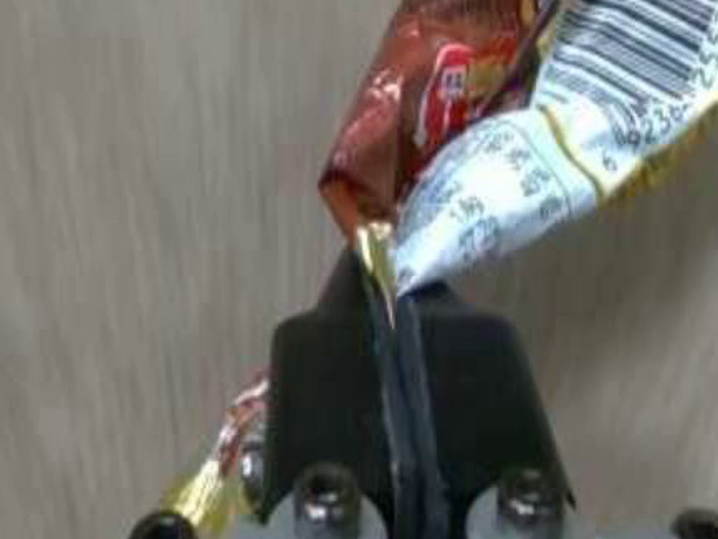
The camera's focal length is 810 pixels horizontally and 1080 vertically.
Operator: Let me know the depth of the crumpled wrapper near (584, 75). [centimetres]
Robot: 12.8
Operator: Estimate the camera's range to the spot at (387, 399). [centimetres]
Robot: 11.2
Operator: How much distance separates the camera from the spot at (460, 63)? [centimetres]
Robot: 13.1
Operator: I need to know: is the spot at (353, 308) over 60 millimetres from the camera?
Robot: yes
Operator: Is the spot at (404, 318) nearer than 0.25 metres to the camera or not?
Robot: yes
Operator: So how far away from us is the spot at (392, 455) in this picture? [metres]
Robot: 0.104
